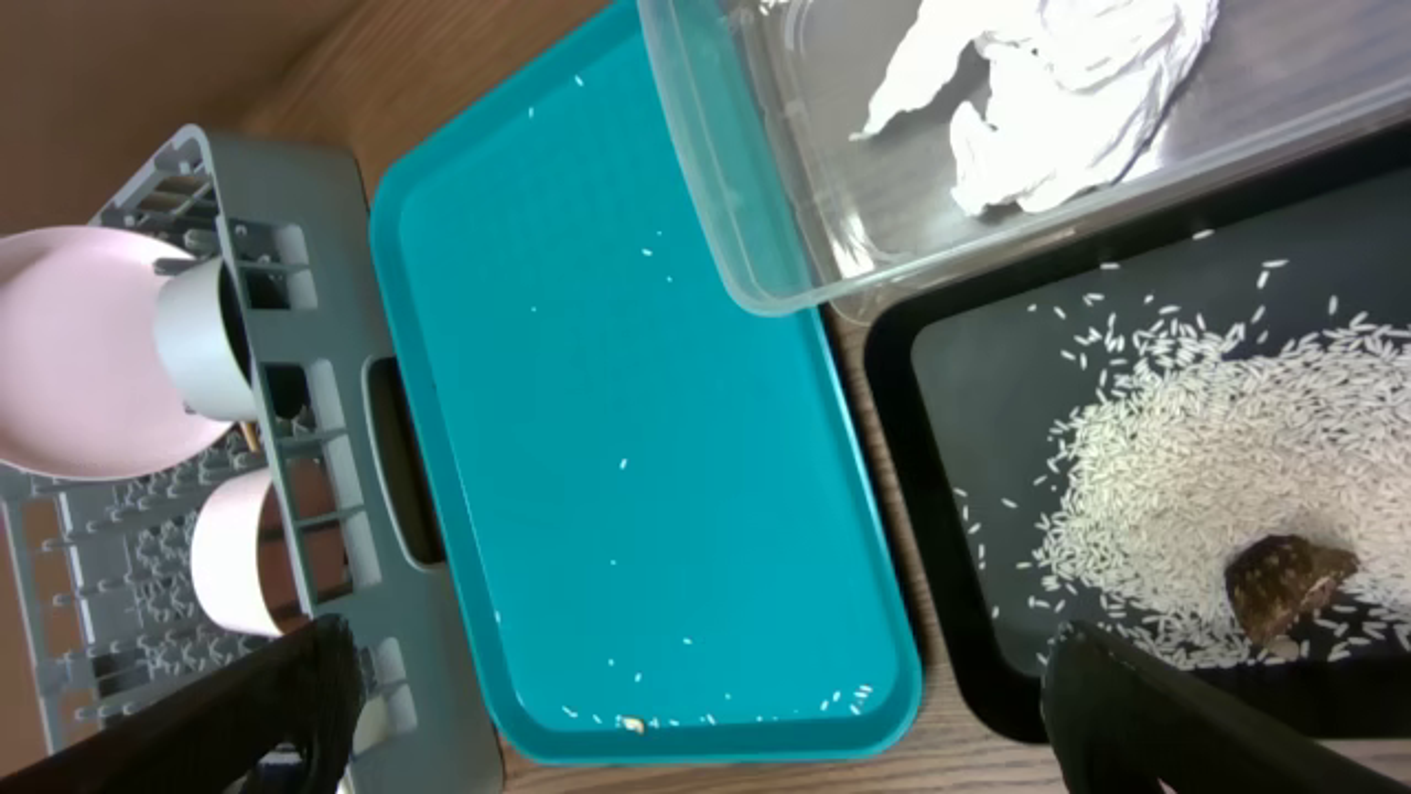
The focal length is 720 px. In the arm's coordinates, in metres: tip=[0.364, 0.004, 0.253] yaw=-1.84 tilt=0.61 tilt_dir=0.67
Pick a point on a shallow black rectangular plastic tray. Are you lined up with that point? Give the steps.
Shallow black rectangular plastic tray: at (973, 382)
Going straight down, the gripper lands at: (985, 430)
Offset right in the image ≈ -0.006 m
Offset up in the image ≈ 0.021 m
Image right, in the arm's axes = (cos(yaw), sin(yaw)) = (cos(-1.84), sin(-1.84)) = (-0.266, -0.964)
Image up, in the arm's axes = (-sin(yaw), cos(yaw)) = (0.964, -0.266)
Move = offset right · image right + offset up · image up = -0.006 · (-0.266, -0.964) + 0.021 · (0.964, -0.266) = (0.022, 0.000) m
Goal = tip + move = (0.364, 0.004) + (0.022, 0.000) = (0.386, 0.004) m
Length of the move = √(0.022² + 0.000²) = 0.022 m
Lined up (within 0.02 m)? 0.022 ≥ 0.02, so no
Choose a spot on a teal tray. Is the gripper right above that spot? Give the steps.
Teal tray: at (669, 559)
Going straight down, the gripper lands at: (985, 430)
Offset right in the image ≈ -0.168 m
Offset up in the image ≈ -0.087 m
Image right, in the arm's axes = (cos(yaw), sin(yaw)) = (cos(-1.84), sin(-1.84)) = (-0.266, -0.964)
Image up, in the arm's axes = (-sin(yaw), cos(yaw)) = (0.964, -0.266)
Move = offset right · image right + offset up · image up = -0.168 · (-0.266, -0.964) + (-0.087) · (0.964, -0.266) = (-0.039, 0.185) m
Goal = tip + move = (0.364, 0.004) + (-0.039, 0.185) = (0.325, 0.189) m
Length of the move = √((-0.039)² + 0.185²) = 0.189 m
Lined up (within 0.02 m)? 0.189 ≥ 0.02, so no
